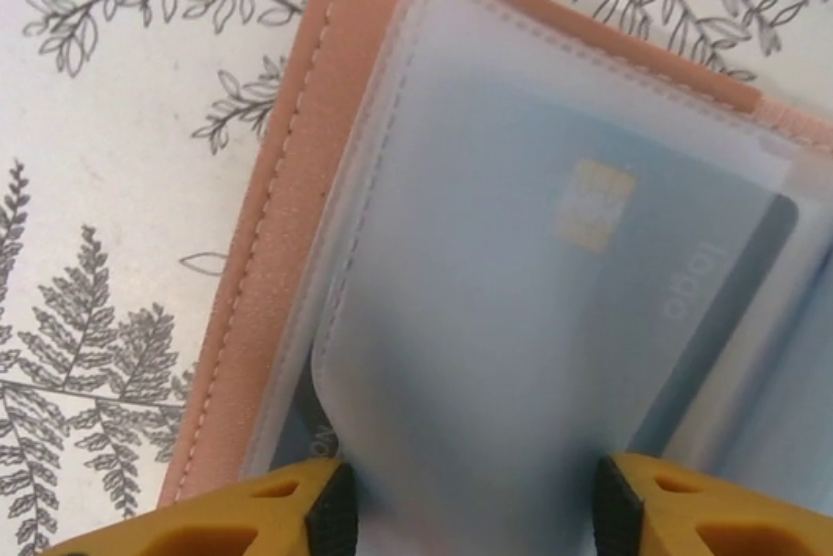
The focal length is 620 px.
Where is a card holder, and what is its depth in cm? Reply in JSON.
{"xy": [531, 151], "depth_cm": 8.1}
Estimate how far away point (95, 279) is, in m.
0.09
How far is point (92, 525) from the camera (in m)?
0.10
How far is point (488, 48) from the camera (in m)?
0.08
